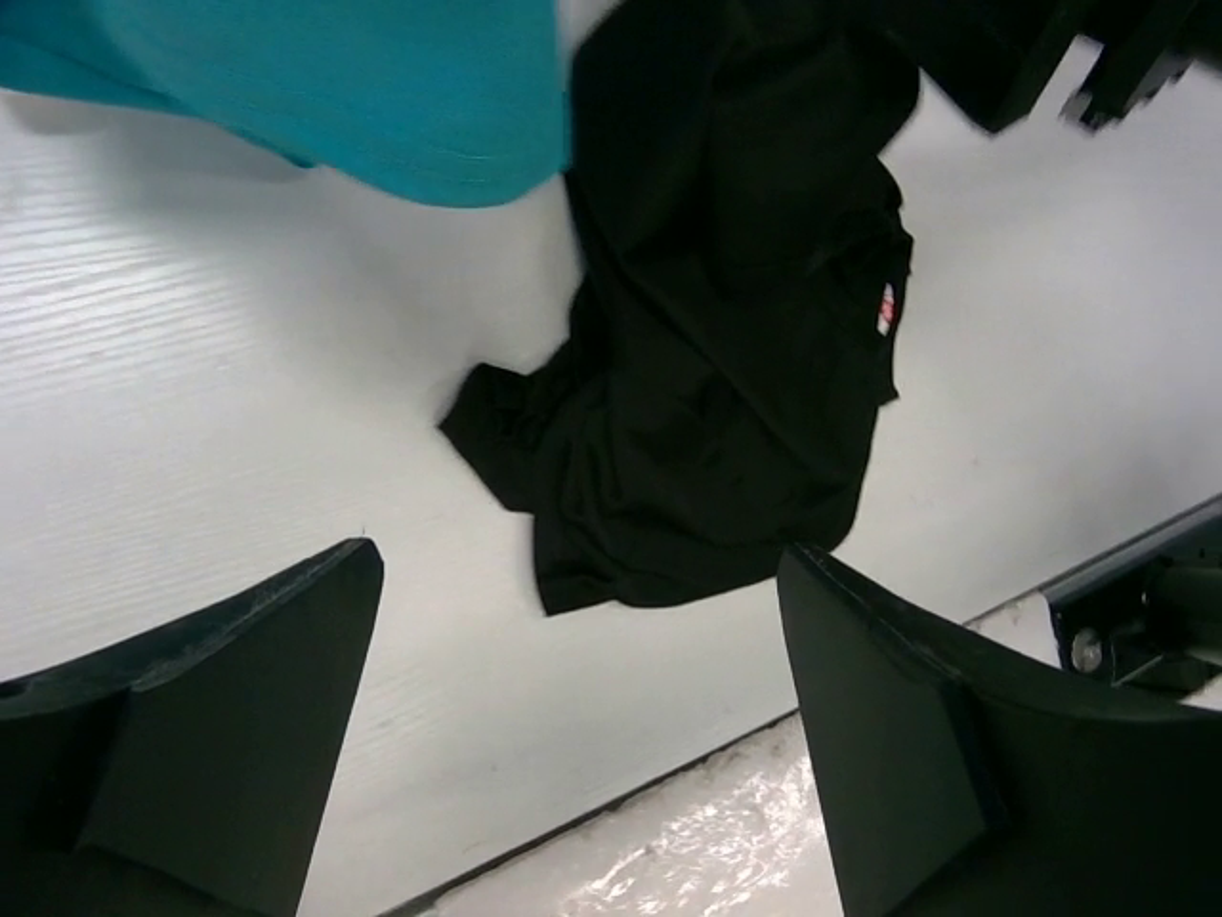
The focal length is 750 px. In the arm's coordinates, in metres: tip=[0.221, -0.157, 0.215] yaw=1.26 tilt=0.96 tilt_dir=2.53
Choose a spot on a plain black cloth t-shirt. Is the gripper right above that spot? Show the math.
Plain black cloth t-shirt: at (694, 434)
Spot straight below the gripper: (419, 514)
Error right in the picture ≈ 0.116 m
Error up in the picture ≈ 0.036 m
Picture right, in the arm's axes = (cos(yaw), sin(yaw)) = (cos(1.26), sin(1.26)) = (0.306, 0.952)
Picture up, in the arm's axes = (-sin(yaw), cos(yaw)) = (-0.952, 0.306)
Move = error right × picture right + error up × picture up = 0.116 × (0.306, 0.952) + 0.036 × (-0.952, 0.306) = (0.001, 0.121) m
Target = tip + move = (0.221, -0.157) + (0.001, 0.121) = (0.222, -0.036) m
Length of the move = √(0.001² + 0.121²) = 0.121 m
Lined up (within 0.02 m)? 0.121 ≥ 0.02, so no
